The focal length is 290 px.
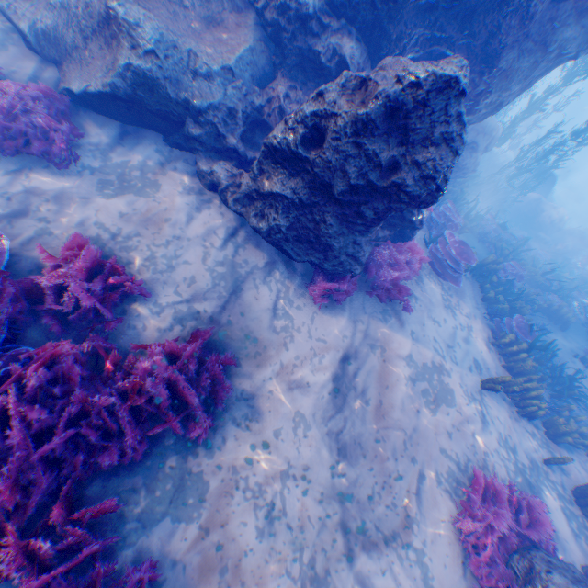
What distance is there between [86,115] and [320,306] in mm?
6092

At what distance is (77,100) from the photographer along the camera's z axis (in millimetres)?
5816

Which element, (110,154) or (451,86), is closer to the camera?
(451,86)

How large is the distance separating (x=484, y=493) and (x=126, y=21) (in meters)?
10.3

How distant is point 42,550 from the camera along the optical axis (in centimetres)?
261

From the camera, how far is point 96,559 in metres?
2.90

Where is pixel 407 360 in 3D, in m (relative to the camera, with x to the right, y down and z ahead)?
(2.42, 1.42, 6.28)

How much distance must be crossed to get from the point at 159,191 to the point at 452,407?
24.6ft

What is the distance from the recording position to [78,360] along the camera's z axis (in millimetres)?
3613

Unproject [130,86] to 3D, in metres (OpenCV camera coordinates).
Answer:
(-2.89, -3.67, 5.20)

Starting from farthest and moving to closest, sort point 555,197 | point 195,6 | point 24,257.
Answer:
1. point 555,197
2. point 195,6
3. point 24,257

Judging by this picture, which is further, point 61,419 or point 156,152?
point 156,152

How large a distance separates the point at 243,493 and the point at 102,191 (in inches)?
223

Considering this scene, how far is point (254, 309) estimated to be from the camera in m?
5.47

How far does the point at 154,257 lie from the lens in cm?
507

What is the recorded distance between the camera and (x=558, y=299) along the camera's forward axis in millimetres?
12102

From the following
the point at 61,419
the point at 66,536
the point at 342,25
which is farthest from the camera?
the point at 342,25

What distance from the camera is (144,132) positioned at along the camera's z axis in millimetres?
6348

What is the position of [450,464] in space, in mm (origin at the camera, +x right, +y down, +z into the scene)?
(2966, 3227, 5566)

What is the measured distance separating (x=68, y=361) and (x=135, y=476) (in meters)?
1.59

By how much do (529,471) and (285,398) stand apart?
601 centimetres

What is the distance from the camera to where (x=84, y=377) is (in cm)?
374

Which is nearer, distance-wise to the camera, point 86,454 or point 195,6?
point 86,454
